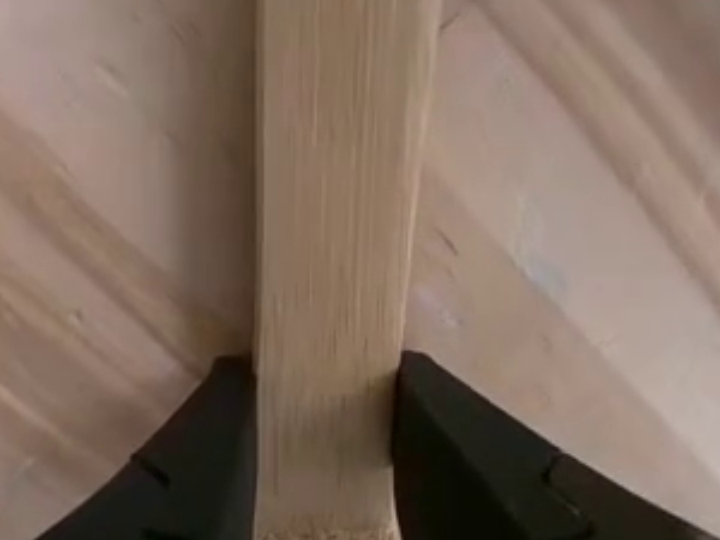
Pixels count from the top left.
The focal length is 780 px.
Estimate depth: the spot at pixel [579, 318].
Its depth is about 12 centimeters.
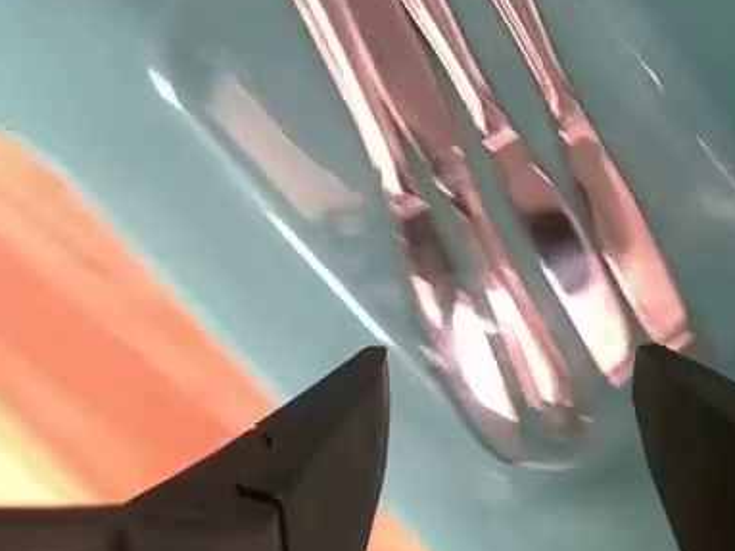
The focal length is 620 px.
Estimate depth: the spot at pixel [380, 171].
Its depth is about 23 centimeters.
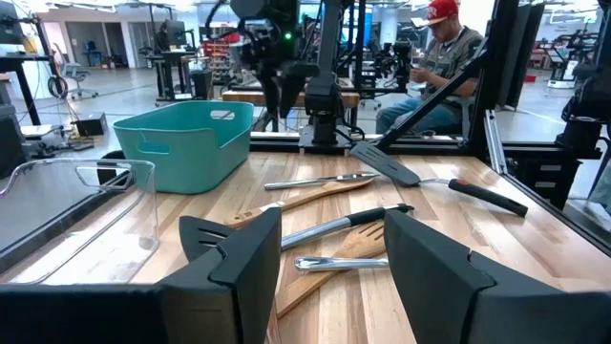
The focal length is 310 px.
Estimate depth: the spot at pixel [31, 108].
Its depth is about 348 centimeters.
